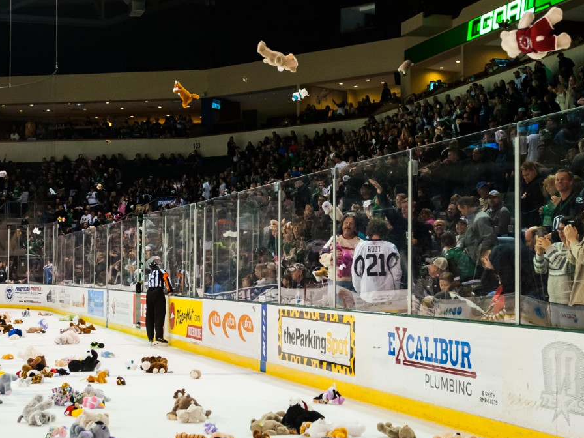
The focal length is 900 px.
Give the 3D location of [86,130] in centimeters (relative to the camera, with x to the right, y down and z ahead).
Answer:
(-996, -431, 4307)

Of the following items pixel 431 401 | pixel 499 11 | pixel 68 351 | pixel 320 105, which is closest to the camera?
pixel 431 401

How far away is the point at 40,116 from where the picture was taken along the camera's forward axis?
46964 mm

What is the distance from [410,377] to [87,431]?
335 cm

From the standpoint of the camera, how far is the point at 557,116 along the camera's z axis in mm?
7074

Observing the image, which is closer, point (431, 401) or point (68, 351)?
point (431, 401)

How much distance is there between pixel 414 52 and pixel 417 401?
79.0 feet

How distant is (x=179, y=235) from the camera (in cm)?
1714

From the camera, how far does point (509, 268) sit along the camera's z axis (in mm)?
7666

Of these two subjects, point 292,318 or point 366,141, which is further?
point 366,141

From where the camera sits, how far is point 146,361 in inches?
508

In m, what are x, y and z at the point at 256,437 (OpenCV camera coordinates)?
(-0.29, 1.76, 7.26)

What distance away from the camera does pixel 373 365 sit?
31.5ft

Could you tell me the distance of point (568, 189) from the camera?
6.95 meters

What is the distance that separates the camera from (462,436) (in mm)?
7183

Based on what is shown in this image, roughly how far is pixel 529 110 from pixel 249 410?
1041cm

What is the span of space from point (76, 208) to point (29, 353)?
24240 mm

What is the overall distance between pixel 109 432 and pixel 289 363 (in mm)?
4701

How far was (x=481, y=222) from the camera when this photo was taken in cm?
799

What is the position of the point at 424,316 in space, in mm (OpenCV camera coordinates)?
(1285, 945, 8788)

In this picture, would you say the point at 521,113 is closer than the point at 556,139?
No

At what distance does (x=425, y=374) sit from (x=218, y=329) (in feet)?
21.4

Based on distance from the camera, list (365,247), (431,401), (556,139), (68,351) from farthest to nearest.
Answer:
(68,351), (365,247), (431,401), (556,139)
